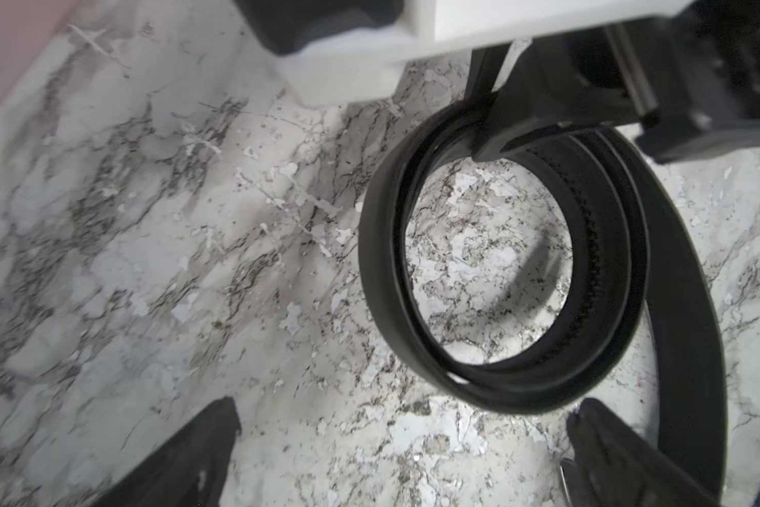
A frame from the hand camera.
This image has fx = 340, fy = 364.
Query: How far is the black stitched belt at (635, 261) from me, looking through this camera? Round it. Spell it out.
Result: sixteen centimetres
Query: Tell me the sideways offset of the black stitched belt at (635, 261) relative to the end effector. Round it. Spell it out.
Result: right by eleven centimetres
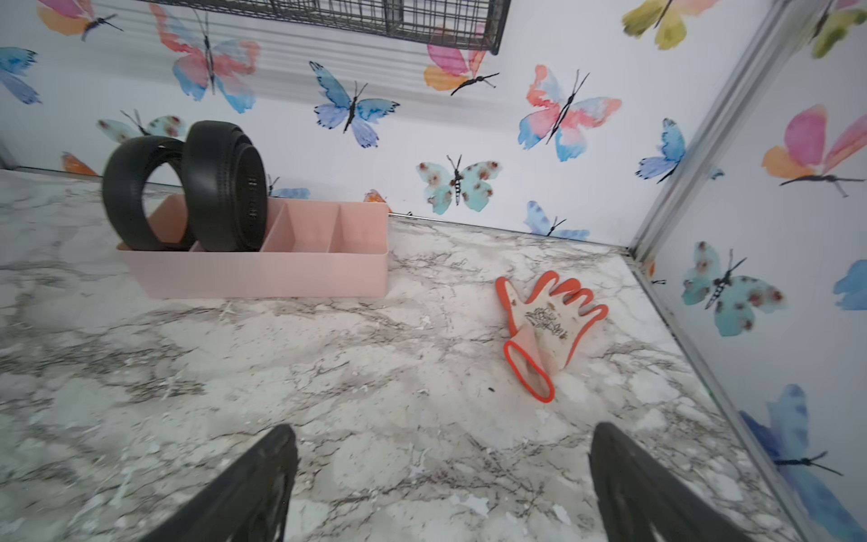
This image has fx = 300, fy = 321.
Query: How far is the orange-and-white fabric work glove at (549, 320) from me, looking through this camera? Round it. Spell it out.
Result: thirty-nine centimetres
Query: Tell me the sideways offset of the orange-and-white fabric work glove at (549, 320) relative to the end effector. Round it. Spell it out.
Result: right by fourteen centimetres
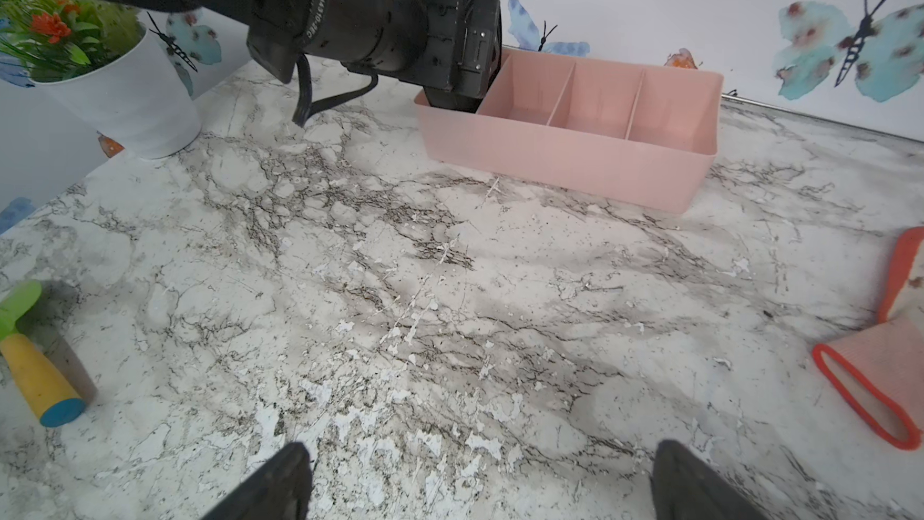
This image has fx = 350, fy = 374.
Query: How far is the small trowel at (54, 400) from me, looking through this camera? Round it. Spell it out.
Result: twenty-nine centimetres
Query: Tell me the sideways offset of the tray at (558, 135) relative to the end effector. Round it. Spell it out.
Result: right by eight centimetres
